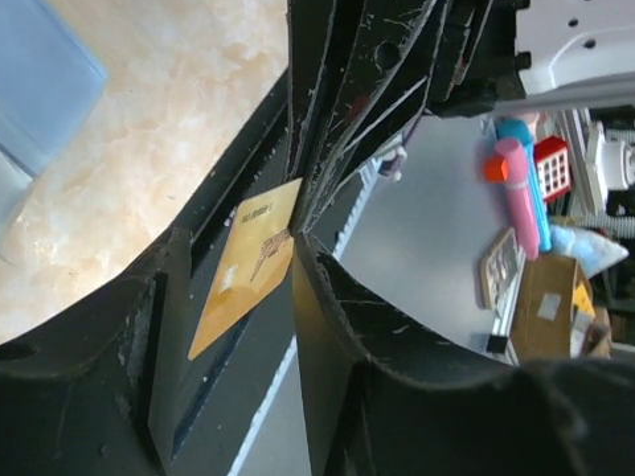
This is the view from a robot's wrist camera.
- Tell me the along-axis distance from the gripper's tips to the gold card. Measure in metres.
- 0.022 m
